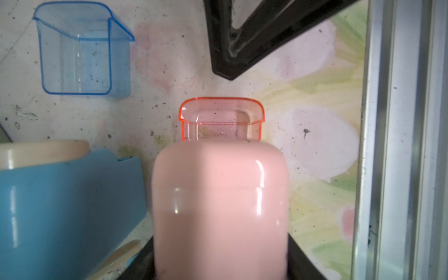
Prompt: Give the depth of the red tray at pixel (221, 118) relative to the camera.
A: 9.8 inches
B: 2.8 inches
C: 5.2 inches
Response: C: 5.2 inches

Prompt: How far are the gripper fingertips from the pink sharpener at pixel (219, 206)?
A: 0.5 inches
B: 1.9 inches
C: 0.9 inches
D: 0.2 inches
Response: B: 1.9 inches

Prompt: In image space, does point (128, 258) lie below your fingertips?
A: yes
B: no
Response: A: yes

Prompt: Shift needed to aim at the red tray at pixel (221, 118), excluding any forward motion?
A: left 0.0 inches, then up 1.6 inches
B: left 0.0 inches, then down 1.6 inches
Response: A: left 0.0 inches, then up 1.6 inches

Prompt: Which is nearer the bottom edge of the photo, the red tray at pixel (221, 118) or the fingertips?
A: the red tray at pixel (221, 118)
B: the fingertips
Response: B: the fingertips

